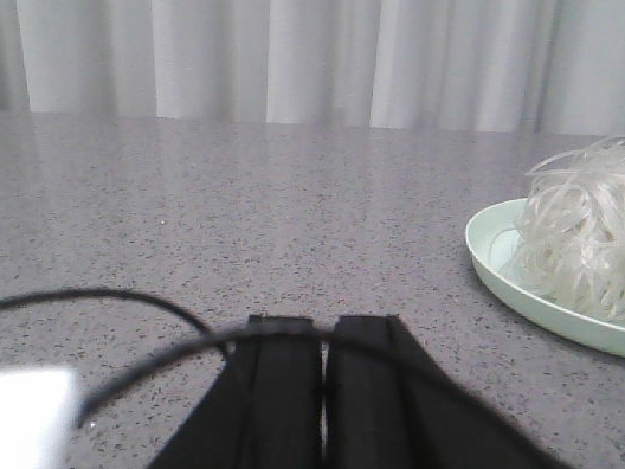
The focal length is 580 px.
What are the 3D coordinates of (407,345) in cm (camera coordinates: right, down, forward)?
(1.7, 1.9, 10.1)

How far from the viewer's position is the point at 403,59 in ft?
2.184

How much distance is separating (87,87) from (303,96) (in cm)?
26.6

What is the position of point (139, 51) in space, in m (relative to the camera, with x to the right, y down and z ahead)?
(-0.207, -0.219, 0.699)

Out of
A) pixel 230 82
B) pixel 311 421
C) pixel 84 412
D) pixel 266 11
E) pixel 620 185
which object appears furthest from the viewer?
pixel 230 82

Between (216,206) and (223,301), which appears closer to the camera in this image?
(223,301)

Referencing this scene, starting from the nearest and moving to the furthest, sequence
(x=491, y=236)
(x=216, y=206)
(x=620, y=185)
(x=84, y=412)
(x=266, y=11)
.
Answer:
(x=84, y=412) < (x=620, y=185) < (x=491, y=236) < (x=216, y=206) < (x=266, y=11)

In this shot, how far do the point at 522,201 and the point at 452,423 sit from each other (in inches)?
14.15

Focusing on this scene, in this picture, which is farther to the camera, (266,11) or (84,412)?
(266,11)

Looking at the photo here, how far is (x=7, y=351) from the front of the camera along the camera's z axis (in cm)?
27.0

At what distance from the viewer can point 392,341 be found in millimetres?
103

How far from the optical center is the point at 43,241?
1.242 ft

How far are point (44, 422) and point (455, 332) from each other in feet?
0.609

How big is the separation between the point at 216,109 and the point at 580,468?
1.979 ft

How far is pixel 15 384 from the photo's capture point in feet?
0.816

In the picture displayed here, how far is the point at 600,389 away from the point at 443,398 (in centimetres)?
20.7

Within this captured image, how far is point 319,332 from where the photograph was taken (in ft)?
0.326

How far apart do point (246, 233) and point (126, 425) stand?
0.606ft

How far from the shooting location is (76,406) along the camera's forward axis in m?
0.237

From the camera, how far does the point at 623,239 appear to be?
276 millimetres

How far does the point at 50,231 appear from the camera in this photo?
1.287 ft

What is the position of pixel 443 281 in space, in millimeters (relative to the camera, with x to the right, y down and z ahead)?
(76, 27, 338)

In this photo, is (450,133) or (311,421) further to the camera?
(450,133)
